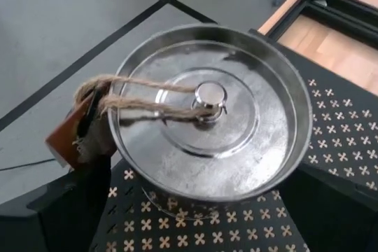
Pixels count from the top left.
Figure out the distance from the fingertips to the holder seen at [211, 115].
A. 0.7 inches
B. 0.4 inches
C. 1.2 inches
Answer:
C.
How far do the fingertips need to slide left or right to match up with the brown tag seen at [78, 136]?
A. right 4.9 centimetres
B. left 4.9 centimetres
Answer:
B.
